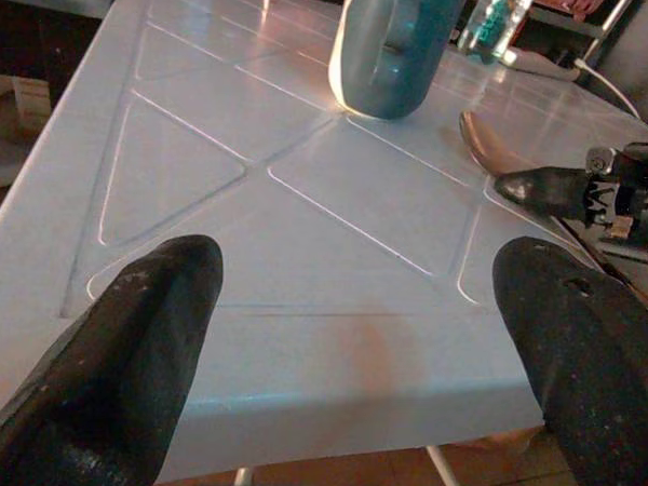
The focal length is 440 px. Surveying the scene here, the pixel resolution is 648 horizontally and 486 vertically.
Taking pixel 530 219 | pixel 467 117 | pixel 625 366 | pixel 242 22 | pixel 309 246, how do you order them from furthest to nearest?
pixel 242 22, pixel 467 117, pixel 530 219, pixel 309 246, pixel 625 366

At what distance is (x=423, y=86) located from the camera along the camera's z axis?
303mm

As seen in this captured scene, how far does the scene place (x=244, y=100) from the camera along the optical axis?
10.98 inches

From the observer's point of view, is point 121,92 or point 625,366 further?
point 121,92

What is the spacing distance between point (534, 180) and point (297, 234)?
0.147m

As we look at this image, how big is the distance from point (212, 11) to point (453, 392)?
0.435 meters

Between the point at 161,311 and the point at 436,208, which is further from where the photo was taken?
the point at 436,208

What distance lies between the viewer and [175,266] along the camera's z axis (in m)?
0.079

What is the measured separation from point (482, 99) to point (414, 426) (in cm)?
41.5

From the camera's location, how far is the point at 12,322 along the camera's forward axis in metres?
0.107

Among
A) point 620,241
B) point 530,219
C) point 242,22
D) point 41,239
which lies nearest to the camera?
point 41,239

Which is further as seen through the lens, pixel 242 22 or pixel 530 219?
pixel 242 22

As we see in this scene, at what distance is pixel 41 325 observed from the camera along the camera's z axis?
0.109m

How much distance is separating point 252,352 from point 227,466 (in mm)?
32

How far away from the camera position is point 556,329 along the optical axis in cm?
7.6

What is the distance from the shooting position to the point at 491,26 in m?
0.661

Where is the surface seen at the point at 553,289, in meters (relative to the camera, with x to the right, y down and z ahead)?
(0.041, 0.008, 0.078)

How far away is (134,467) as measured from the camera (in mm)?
66

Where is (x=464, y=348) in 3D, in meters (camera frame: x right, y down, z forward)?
(0.050, 0.037, 0.155)

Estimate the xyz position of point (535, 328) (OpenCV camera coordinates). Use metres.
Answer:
(0.040, 0.016, 0.083)

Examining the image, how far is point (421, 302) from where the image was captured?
169mm

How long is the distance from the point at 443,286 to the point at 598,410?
117 millimetres

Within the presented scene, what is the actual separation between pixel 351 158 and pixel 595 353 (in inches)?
8.07
